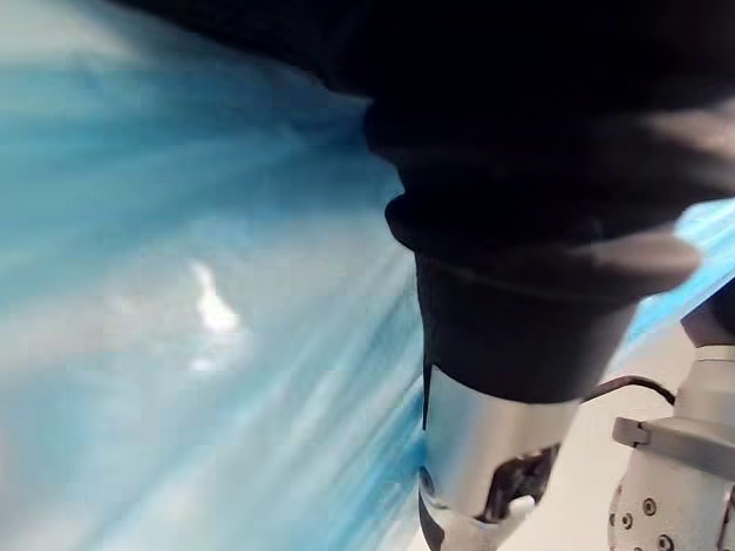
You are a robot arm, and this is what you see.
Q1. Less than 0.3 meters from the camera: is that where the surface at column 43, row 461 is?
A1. Yes.

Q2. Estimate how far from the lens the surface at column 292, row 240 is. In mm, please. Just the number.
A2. 136

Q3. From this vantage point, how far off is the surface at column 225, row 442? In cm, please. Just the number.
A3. 13.3

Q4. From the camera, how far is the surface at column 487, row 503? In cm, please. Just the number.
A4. 11.5

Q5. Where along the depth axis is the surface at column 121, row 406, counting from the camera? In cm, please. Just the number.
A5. 11.5

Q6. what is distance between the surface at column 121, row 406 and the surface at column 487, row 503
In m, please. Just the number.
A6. 0.124

